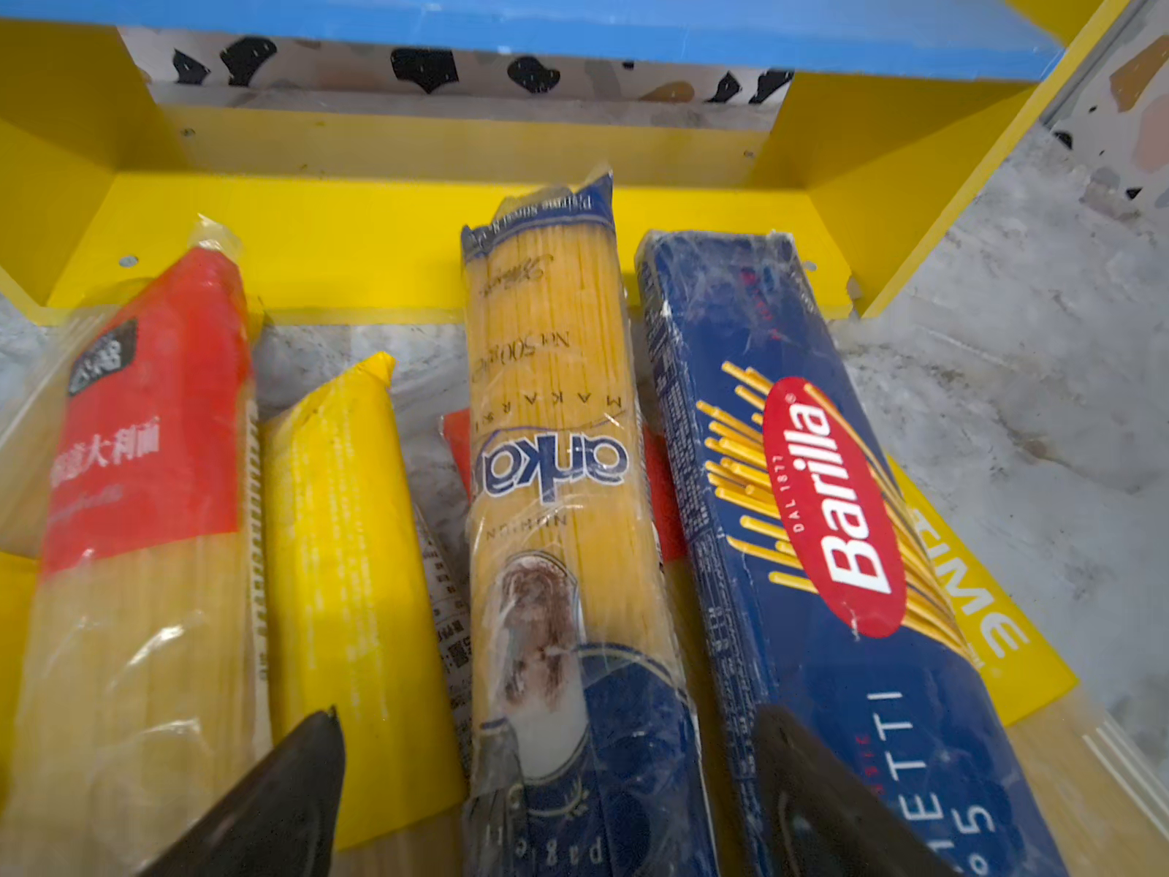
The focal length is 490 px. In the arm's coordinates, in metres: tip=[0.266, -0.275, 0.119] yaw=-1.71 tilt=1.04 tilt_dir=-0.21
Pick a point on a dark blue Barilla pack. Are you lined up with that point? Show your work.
Dark blue Barilla pack: at (808, 494)
Spot straight below the gripper: (528, 762)
Gap right in the picture ≈ 0.086 m
Gap up in the picture ≈ 0.069 m
Picture right, in the arm's axes = (cos(yaw), sin(yaw)) = (cos(-1.71), sin(-1.71)) = (-0.139, -0.990)
Picture up, in the arm's axes = (-sin(yaw), cos(yaw)) = (0.990, -0.139)
Move = gap right × picture right + gap up × picture up = 0.086 × (-0.139, -0.990) + 0.069 × (0.990, -0.139) = (0.056, -0.095) m
Goal = tip + move = (0.266, -0.275) + (0.056, -0.095) = (0.322, -0.370) m
Distance to move = √(0.056² + (-0.095)²) = 0.110 m
Lined up (within 0.02 m)? 0.110 ≥ 0.02, so no
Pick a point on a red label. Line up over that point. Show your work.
Red label: at (149, 455)
Spot straight below the gripper: (528, 762)
Gap right in the picture ≈ -0.122 m
Gap up in the picture ≈ 0.079 m
Picture right, in the arm's axes = (cos(yaw), sin(yaw)) = (cos(-1.71), sin(-1.71)) = (-0.139, -0.990)
Picture up, in the arm's axes = (-sin(yaw), cos(yaw)) = (0.990, -0.139)
Move = gap right × picture right + gap up × picture up = -0.122 × (-0.139, -0.990) + 0.079 × (0.990, -0.139) = (0.095, 0.110) m
Goal = tip + move = (0.266, -0.275) + (0.095, 0.110) = (0.361, -0.165) m
Distance to move = √(0.095² + 0.110²) = 0.145 m
Lined up already (within 0.02 m)? 0.145 ≥ 0.02, so no
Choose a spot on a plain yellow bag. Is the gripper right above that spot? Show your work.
Plain yellow bag: at (346, 578)
Spot straight below the gripper: (528, 762)
Gap right in the picture ≈ -0.058 m
Gap up in the picture ≈ 0.048 m
Picture right, in the arm's axes = (cos(yaw), sin(yaw)) = (cos(-1.71), sin(-1.71)) = (-0.139, -0.990)
Picture up, in the arm's axes = (-sin(yaw), cos(yaw)) = (0.990, -0.139)
Move = gap right × picture right + gap up × picture up = -0.058 × (-0.139, -0.990) + 0.048 × (0.990, -0.139) = (0.056, 0.051) m
Goal = tip + move = (0.266, -0.275) + (0.056, 0.051) = (0.322, -0.224) m
Distance to move = √(0.056² + 0.051²) = 0.076 m
Lined up (within 0.02 m)? 0.076 ≥ 0.02, so no
